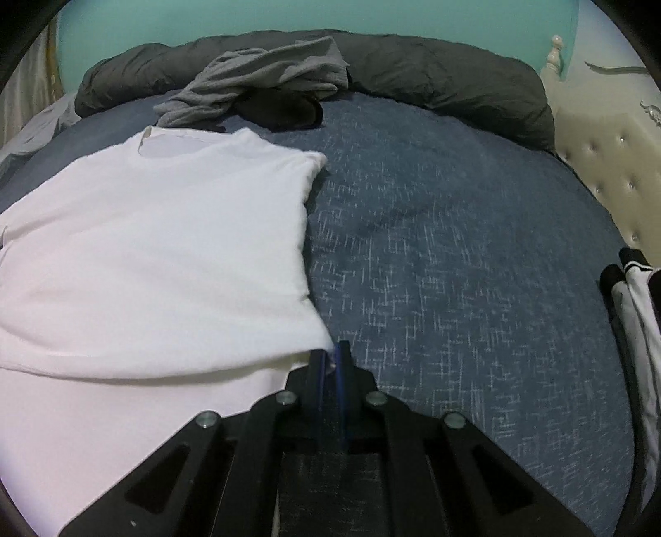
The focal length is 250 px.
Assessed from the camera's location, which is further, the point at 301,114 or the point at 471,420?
the point at 301,114

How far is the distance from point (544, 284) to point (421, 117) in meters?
0.493

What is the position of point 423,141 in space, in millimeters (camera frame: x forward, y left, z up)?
(362, -160, 242)

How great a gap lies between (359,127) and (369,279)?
0.325m

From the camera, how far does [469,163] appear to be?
0.338m

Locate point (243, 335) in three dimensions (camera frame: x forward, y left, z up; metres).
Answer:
(0.123, 0.044, -0.026)

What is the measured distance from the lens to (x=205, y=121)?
1.050ft

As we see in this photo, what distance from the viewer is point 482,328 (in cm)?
15.4

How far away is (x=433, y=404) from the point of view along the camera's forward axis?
0.404ft

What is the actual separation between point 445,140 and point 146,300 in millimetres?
515

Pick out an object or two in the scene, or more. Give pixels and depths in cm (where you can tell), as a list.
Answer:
- padded cream headboard (599,165)
- rolled dark duvet (434,70)
- black-and-white garment (636,298)
- crumpled grey garment (256,83): 36.0 cm

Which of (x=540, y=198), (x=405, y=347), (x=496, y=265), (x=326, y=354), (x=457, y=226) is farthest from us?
(x=540, y=198)

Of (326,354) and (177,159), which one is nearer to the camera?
(326,354)

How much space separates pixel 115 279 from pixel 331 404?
167 mm

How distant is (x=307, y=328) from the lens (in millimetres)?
127

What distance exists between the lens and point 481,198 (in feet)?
0.879

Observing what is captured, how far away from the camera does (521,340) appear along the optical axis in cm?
14.9

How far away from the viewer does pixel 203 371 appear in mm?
111
